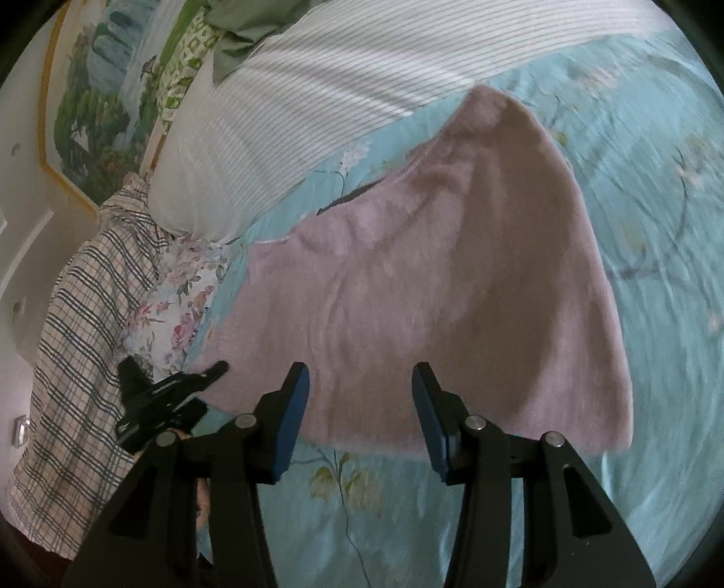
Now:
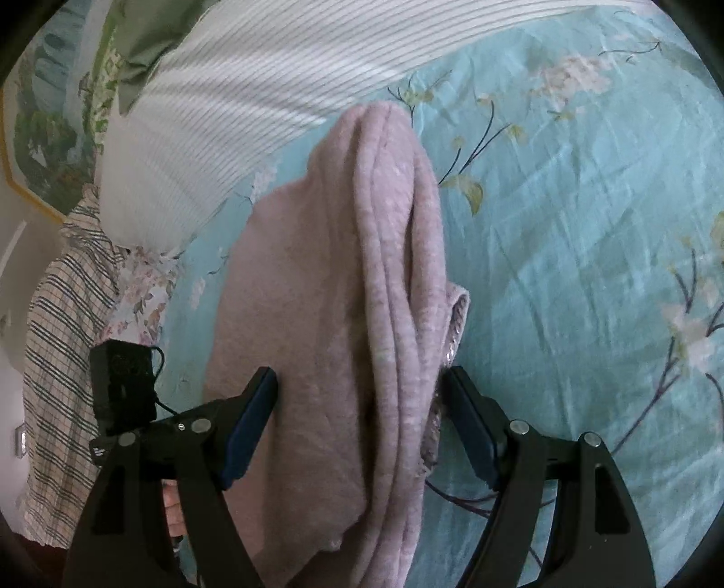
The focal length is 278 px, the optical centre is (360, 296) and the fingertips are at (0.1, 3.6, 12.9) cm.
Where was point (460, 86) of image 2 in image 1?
[532, 89]
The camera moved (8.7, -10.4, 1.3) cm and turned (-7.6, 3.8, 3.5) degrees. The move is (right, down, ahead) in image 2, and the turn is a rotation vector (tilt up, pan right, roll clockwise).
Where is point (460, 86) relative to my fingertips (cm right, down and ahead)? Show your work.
In image 1: (532, 89)
Lens distortion: too large to triangulate
Estimated depth ~ 16.7 cm
Right of the camera ~ 8.2 cm
Down from the camera ~ -17.2 cm
From the fingertips = (right, down, depth) - fingertips = (8.2, -17.2, 16.7) - (0.1, 3.6, 12.9) = (8.1, -20.8, 3.8) cm
Between the fingers? no
